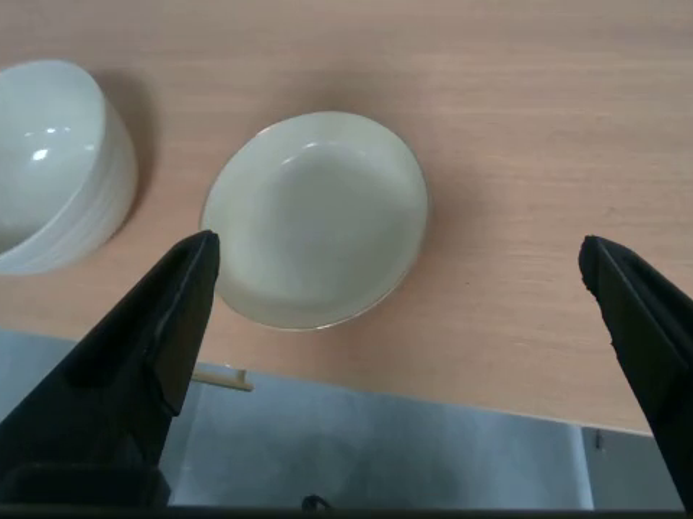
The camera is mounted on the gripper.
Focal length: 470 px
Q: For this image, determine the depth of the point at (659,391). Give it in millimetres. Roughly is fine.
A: around 87 millimeters
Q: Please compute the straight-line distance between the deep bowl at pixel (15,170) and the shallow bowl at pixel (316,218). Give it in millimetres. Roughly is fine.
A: around 230 millimeters
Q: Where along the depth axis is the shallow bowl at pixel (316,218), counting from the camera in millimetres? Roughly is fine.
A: around 312 millimeters
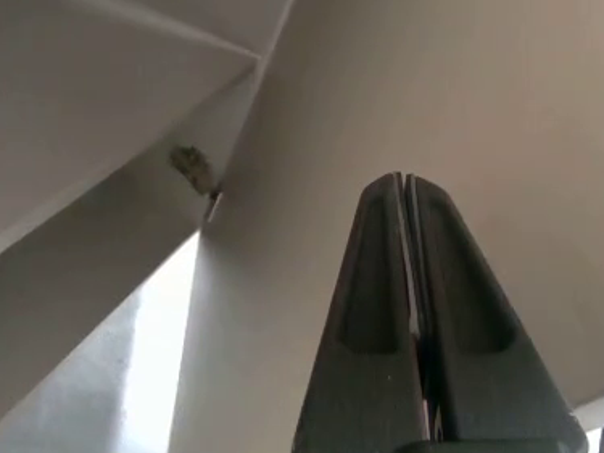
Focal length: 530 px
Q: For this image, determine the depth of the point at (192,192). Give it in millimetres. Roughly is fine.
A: around 611 millimeters
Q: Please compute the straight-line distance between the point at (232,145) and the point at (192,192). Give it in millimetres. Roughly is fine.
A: around 87 millimeters
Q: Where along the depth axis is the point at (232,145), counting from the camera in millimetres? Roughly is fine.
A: around 557 millimeters
